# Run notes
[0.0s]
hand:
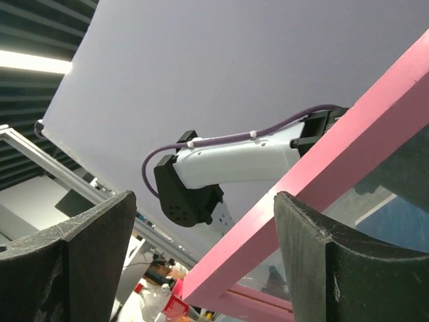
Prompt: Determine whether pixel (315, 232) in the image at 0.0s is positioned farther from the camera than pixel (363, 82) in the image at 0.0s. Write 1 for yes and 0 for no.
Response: 0

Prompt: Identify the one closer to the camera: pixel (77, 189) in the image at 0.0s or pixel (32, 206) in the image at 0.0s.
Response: Pixel (77, 189) in the image at 0.0s

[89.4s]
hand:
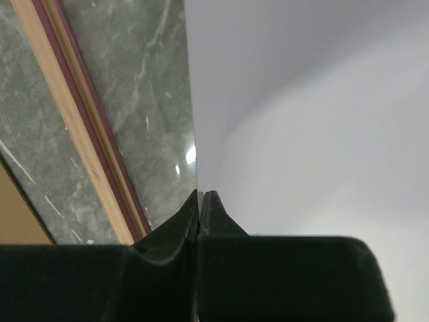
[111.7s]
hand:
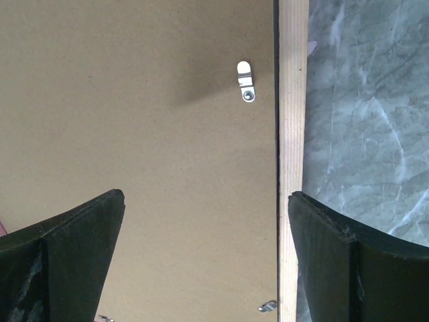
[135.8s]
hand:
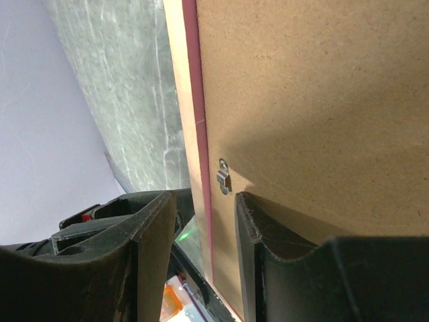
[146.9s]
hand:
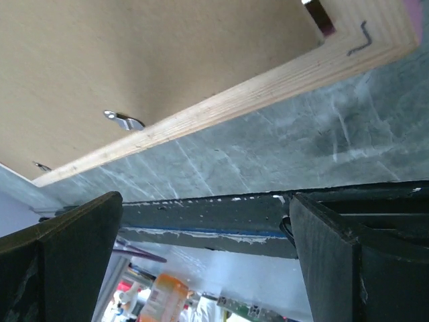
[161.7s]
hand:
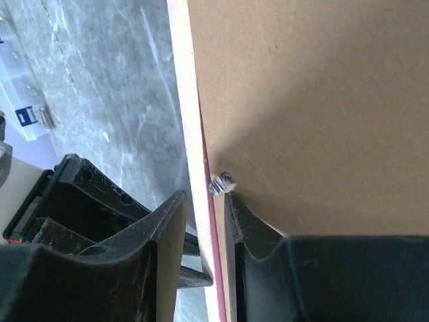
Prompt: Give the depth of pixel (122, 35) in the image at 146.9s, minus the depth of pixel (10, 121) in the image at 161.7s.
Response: -40.1 cm

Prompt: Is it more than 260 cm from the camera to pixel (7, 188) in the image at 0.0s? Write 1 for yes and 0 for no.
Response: 1

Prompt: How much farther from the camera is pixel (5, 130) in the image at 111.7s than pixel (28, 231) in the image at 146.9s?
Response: 16.1 cm

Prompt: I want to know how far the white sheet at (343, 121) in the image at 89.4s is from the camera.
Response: 19.4 cm

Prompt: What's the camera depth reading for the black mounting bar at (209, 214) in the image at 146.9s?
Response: 28.6 cm

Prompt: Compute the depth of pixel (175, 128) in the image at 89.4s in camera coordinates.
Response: 22.1 cm

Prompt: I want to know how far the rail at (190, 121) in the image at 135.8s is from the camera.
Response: 15.1 cm

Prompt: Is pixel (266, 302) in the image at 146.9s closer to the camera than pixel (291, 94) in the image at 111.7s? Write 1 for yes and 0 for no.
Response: 0

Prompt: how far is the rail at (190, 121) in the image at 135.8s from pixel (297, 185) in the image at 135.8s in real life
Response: 6.7 cm

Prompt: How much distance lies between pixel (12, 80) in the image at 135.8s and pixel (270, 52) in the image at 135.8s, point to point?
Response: 55.2 cm

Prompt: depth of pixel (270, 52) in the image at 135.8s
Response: 9.1 cm

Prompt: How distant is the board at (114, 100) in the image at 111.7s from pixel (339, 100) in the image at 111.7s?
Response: 15.0 cm

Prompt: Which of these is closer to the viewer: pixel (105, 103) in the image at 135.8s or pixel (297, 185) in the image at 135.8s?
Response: Pixel (297, 185) in the image at 135.8s

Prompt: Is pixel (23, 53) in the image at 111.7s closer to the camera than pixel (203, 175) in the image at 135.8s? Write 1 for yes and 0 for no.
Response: 0

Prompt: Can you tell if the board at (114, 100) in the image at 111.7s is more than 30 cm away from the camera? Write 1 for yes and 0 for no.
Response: 0

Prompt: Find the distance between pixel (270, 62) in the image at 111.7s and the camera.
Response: 16.2 cm

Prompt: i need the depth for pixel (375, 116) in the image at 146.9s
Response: 11.6 cm

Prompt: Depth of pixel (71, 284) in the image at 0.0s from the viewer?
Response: 8.4 cm

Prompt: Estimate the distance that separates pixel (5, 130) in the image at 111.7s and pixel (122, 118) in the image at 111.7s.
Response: 12.3 cm

